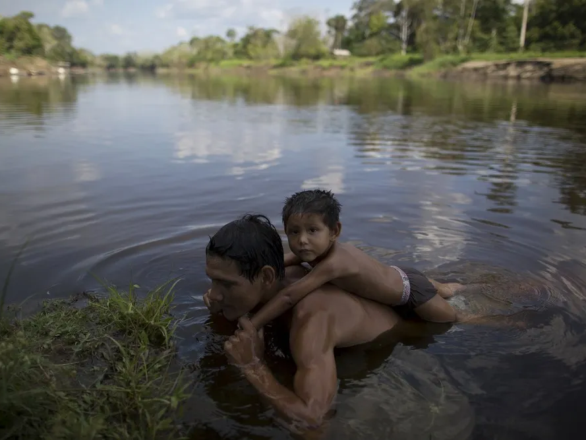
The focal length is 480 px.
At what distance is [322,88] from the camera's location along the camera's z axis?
34.8 metres

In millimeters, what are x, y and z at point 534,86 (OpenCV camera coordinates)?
(16060, -8884, 31522)

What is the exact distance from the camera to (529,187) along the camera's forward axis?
729 centimetres

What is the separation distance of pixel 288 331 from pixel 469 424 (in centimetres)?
122

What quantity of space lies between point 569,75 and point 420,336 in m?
37.9

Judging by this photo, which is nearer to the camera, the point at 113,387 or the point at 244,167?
the point at 113,387

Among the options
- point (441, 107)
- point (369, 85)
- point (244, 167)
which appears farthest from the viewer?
point (369, 85)

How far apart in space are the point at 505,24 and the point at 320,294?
62.7 meters

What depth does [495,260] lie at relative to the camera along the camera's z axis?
4.79 metres

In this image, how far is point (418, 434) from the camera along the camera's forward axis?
99.3 inches

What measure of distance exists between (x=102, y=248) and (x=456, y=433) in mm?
3893

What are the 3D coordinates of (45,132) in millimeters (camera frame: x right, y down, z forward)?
(-6056, -2133, 11948)

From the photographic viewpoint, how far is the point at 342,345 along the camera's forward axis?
3190 millimetres

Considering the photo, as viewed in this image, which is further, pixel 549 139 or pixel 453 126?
pixel 453 126

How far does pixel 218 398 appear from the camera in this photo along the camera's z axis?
2797 mm

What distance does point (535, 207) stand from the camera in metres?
6.27

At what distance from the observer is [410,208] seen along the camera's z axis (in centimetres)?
638

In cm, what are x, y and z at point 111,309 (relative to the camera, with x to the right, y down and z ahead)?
(-128, 63, 342)

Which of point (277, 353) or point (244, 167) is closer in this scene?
point (277, 353)

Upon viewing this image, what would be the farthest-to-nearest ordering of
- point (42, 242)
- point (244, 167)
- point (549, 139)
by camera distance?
point (549, 139) > point (244, 167) > point (42, 242)

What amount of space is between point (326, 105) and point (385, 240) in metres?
16.1

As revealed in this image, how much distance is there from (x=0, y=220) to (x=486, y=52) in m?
57.8

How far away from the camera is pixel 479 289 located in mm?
4202
